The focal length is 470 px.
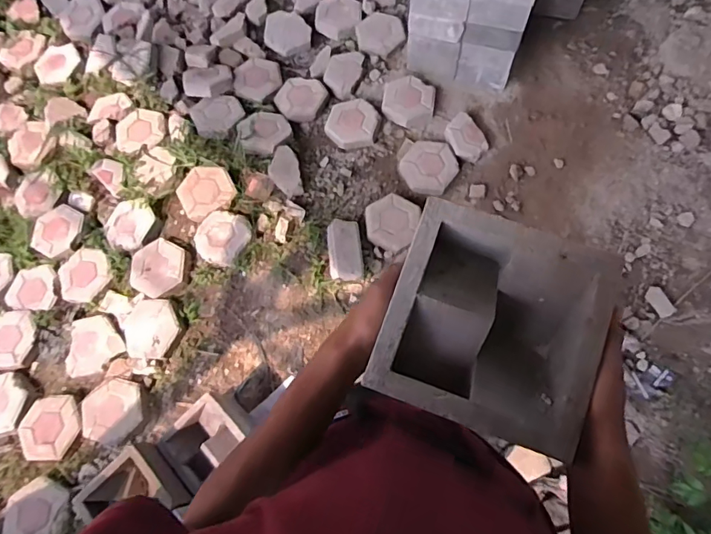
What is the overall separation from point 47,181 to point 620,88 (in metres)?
2.28

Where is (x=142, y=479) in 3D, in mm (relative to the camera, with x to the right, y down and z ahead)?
(-554, 553, 1230)

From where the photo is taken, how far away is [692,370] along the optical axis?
1.52 meters

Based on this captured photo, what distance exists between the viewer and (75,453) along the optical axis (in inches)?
58.12

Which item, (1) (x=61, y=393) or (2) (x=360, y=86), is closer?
(1) (x=61, y=393)

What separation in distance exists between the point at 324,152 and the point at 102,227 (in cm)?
88.4

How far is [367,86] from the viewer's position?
6.385 ft

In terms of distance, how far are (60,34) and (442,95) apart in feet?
5.73

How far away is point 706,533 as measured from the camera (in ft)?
3.73

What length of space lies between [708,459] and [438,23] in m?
1.57

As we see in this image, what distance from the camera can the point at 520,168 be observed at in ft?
5.98

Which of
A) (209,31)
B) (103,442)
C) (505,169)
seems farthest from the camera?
(209,31)

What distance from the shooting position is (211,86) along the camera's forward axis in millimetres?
1937

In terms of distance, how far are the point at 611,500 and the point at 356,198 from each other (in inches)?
57.96

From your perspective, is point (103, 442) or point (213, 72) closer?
point (103, 442)

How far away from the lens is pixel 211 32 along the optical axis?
2.06 m

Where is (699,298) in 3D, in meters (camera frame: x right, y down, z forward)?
(1.152, 0.104, 1.581)

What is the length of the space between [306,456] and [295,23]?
206.2cm

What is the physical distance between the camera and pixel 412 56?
1.87m

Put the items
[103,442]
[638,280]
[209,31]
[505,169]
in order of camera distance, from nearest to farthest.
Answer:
[103,442] < [638,280] < [505,169] < [209,31]

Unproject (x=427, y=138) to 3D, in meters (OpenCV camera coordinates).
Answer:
(0.284, -0.509, 1.871)

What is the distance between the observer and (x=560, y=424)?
43.0cm

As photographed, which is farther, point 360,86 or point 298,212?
point 360,86
